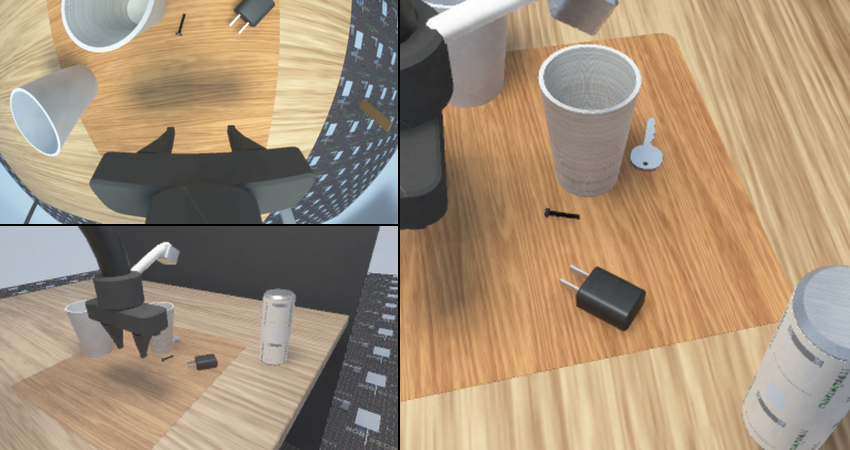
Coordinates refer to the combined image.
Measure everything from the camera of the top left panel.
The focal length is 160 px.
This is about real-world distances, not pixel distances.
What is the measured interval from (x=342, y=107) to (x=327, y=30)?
1.290 meters

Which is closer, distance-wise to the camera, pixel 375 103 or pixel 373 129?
pixel 375 103

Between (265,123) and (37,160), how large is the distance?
0.593 metres

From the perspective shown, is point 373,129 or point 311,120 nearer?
point 311,120

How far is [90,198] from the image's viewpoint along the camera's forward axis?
0.370m

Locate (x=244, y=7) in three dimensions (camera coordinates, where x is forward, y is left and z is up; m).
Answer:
(0.136, -0.046, 0.104)

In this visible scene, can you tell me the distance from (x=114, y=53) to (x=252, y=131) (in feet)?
0.729

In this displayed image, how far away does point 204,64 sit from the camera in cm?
18.7

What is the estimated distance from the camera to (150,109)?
0.216 metres

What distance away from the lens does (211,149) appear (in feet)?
0.844

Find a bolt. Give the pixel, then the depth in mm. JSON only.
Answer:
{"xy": [181, 25], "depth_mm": 159}

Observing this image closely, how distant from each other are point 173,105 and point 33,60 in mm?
258

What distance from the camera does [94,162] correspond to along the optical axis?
0.914 ft

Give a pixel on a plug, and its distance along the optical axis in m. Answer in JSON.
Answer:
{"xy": [252, 12], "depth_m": 0.138}

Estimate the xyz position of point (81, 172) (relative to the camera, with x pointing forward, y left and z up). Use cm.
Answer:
(30.1, 28.0, -14.5)

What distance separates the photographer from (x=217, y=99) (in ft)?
0.694

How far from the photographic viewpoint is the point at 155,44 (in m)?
0.172

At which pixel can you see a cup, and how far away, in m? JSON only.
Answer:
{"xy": [109, 21], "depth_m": 0.115}

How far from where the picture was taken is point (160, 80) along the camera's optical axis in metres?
0.196
